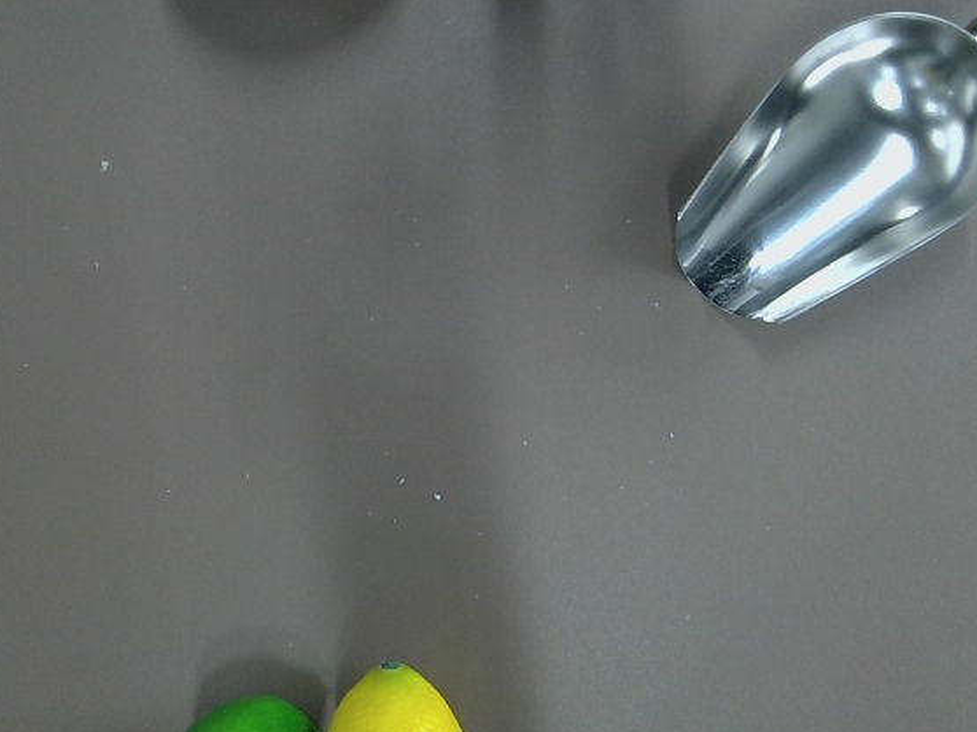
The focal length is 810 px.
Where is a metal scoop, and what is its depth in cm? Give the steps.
Location: (865, 154)
Edge pixels: (796, 63), (905, 255)
Apparent size = sqrt((905 - 796)^2 + (255 - 63)^2) = 221 px
Physical size ≈ 9.8 cm
Depth = focal length * physical size / apparent size = 810 * 9.8 / 221 = 35.9 cm
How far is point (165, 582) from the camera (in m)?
0.422
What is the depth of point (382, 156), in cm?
41.5
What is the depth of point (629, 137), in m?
0.399
